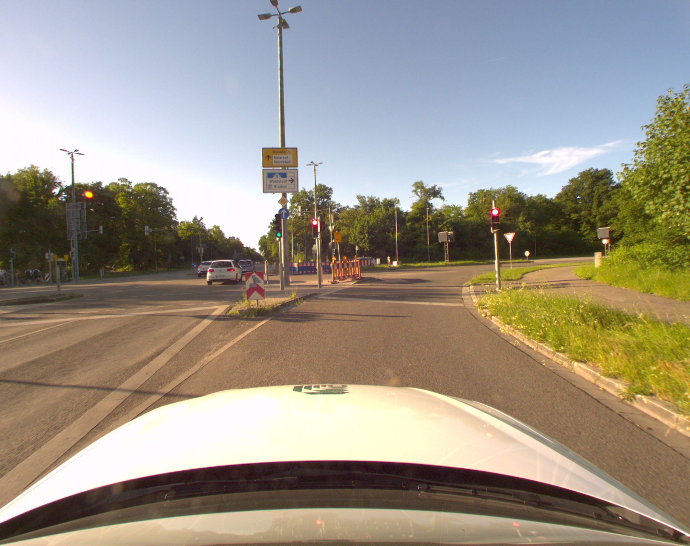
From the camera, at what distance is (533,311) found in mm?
7333

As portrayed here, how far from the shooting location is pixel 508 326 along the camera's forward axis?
717 cm

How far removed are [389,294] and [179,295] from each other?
8.85 metres

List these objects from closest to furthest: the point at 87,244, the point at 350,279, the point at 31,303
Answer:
the point at 31,303, the point at 350,279, the point at 87,244

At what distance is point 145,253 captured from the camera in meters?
66.7

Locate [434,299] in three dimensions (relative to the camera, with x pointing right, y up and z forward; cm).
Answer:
(303, -88, 1182)

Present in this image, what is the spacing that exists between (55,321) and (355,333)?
7639 millimetres

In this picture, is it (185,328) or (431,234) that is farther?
(431,234)

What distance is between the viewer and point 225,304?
1070 cm

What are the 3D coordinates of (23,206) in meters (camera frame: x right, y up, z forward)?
(-43.25, 8.82, 40.71)

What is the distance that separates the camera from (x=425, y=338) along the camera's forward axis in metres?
6.42

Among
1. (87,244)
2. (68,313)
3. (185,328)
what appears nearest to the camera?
(185,328)

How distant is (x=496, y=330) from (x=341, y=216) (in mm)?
62493

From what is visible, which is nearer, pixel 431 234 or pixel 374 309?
pixel 374 309

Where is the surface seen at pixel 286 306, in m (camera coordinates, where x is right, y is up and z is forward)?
(-1.77, -0.99, 9.83)

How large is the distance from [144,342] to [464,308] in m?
8.22

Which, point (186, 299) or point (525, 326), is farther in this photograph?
point (186, 299)

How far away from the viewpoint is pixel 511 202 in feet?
251

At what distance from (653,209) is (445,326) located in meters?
11.2

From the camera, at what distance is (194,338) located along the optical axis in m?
6.17

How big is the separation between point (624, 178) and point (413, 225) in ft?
194

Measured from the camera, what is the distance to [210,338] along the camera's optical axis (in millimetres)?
6209

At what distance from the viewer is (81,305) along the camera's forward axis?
1101 cm
